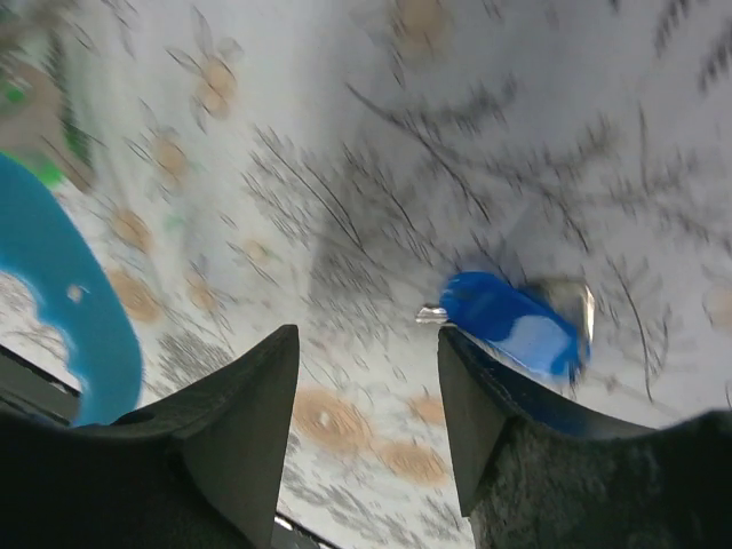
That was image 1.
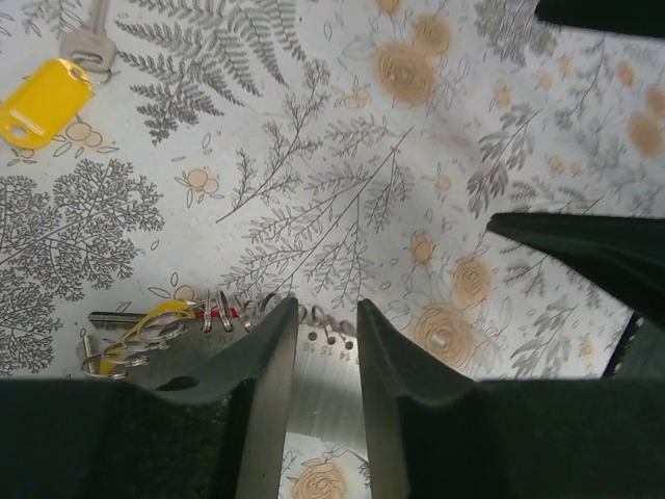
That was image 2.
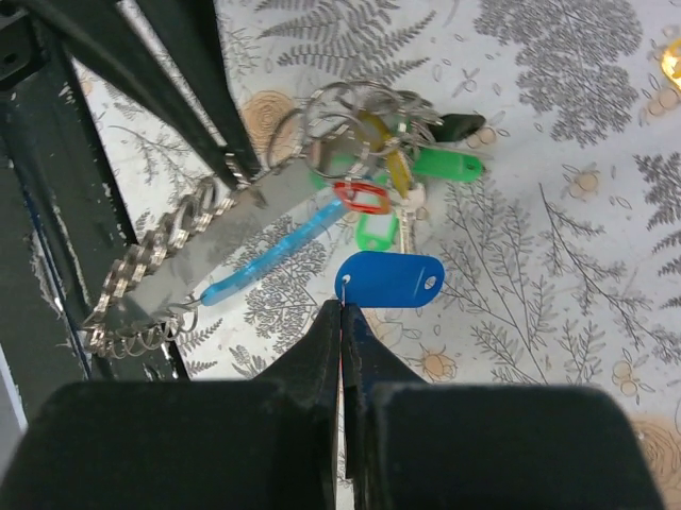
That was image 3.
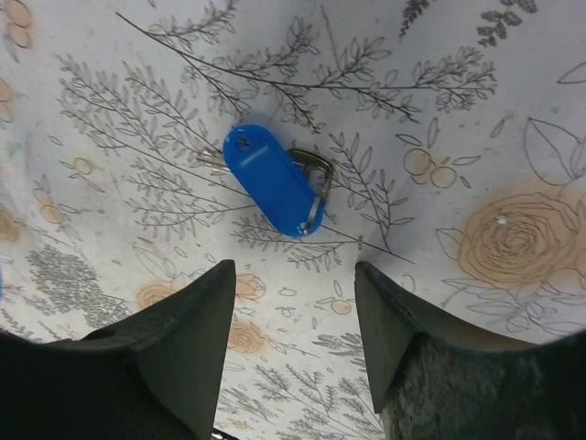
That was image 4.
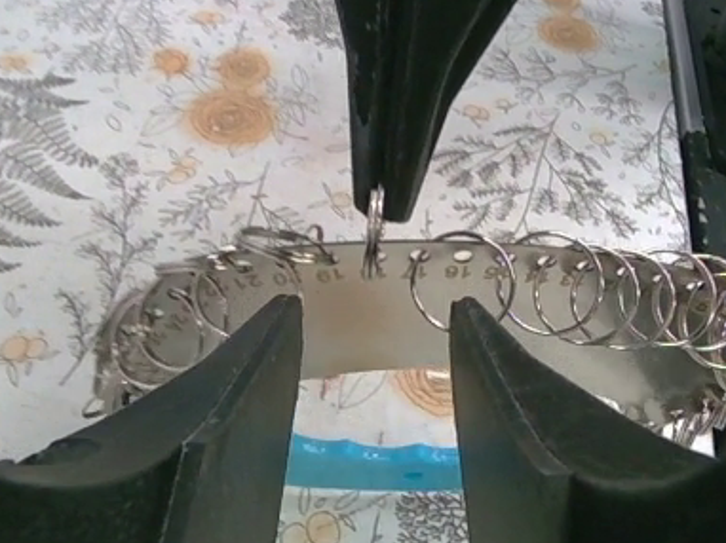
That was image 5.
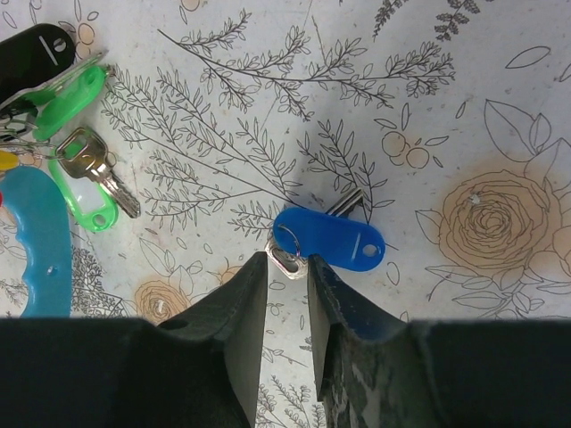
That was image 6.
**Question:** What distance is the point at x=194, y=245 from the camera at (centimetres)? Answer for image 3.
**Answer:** 14.1 centimeters.

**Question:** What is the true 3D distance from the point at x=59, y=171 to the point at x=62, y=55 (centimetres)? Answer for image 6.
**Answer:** 5.6 centimeters.

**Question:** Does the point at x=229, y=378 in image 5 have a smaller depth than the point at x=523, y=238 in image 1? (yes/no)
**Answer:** Yes.

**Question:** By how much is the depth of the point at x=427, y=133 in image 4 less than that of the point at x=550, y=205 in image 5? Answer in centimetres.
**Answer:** 24.0 centimeters.

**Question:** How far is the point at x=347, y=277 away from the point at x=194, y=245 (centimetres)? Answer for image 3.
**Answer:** 5.4 centimeters.

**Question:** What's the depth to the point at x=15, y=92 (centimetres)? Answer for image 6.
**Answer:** 15.0 centimeters.

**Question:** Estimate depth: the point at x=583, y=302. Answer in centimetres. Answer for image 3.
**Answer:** 22.8 centimeters.

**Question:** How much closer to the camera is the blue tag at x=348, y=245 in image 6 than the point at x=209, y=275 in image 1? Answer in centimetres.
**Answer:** 2.9 centimeters.

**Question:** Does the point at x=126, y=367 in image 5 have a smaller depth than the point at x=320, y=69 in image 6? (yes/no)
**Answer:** No.

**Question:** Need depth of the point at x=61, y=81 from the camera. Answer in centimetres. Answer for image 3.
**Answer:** 29.0 centimeters.

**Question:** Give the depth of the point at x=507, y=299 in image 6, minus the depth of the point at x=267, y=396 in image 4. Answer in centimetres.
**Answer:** -8.4 centimeters.

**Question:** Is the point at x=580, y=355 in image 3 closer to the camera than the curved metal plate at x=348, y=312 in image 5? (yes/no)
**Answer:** No.

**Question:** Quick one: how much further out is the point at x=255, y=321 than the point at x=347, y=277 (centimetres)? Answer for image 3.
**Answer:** 11.4 centimeters.

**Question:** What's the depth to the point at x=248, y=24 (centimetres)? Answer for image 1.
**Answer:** 11.6 centimeters.

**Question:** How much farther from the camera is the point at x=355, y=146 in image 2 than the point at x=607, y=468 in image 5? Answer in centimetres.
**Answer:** 17.3 centimeters.

